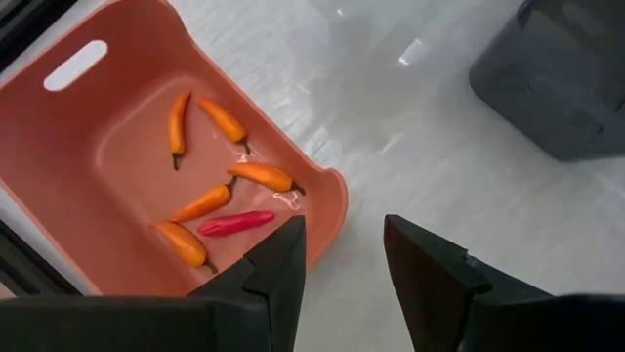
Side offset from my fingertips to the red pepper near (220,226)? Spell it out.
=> Left by eight centimetres
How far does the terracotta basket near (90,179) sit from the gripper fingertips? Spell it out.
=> Twenty-three centimetres
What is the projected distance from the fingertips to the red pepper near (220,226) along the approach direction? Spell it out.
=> Twelve centimetres
